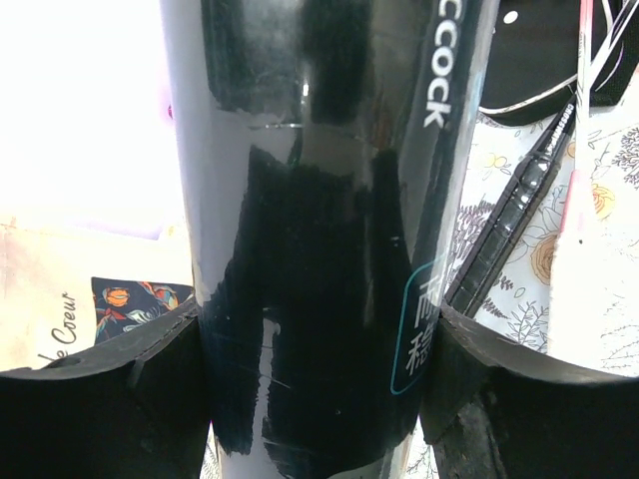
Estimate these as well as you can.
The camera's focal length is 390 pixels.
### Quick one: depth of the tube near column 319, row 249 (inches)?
2.8 inches, roughly.

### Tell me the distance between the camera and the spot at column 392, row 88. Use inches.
Its depth is about 2.4 inches.

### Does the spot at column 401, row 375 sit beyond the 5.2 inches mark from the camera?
nope

